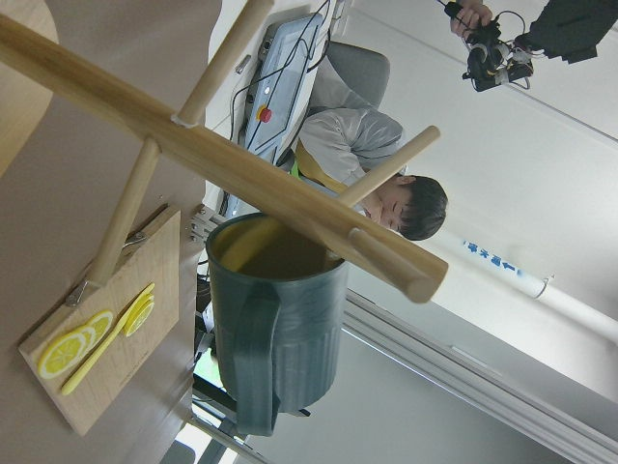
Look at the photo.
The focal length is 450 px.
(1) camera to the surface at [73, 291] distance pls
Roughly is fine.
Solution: about 48 cm
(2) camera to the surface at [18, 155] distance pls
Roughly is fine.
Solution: about 32 cm
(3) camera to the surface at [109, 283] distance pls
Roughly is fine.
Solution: about 52 cm
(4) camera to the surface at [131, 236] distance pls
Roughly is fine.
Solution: about 54 cm
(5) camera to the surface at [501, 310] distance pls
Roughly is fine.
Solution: about 267 cm
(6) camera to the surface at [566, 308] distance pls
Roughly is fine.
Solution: about 260 cm
